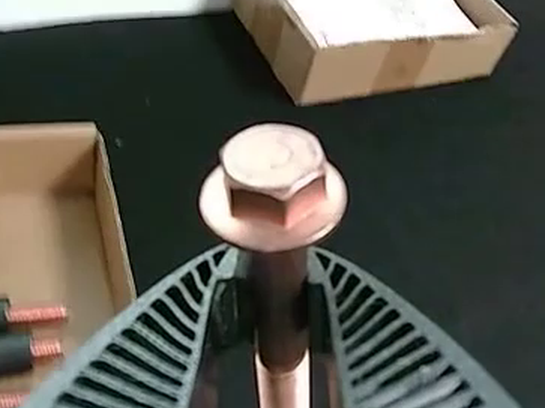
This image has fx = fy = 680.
Given point (14, 57) and point (499, 284), return the one closer to the camera.
Pretty sure it's point (499, 284).
Give me the depth of point (212, 36). Answer in m. Round it.
It's about 0.55 meters away.
how far between point (499, 284) and point (152, 317)
Answer in m. Round it.
0.34 meters
Next, the distance between point (368, 387) and point (212, 36). Answer in m. Round it.
Around 0.49 meters, point to point.
how far point (14, 57) from point (203, 345)
Answer in m. Round it.
Just about 0.44 meters.
